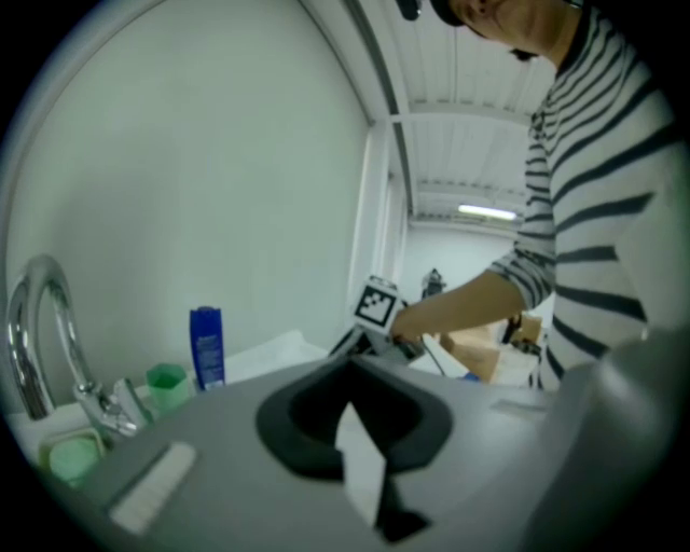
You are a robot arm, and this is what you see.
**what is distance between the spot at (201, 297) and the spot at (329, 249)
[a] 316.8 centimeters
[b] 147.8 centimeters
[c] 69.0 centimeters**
c

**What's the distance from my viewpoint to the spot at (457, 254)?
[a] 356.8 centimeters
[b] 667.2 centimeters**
a

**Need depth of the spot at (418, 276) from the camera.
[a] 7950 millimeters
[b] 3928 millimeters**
b

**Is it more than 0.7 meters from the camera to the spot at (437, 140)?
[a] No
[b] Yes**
b

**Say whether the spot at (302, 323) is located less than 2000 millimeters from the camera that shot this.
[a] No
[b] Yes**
b

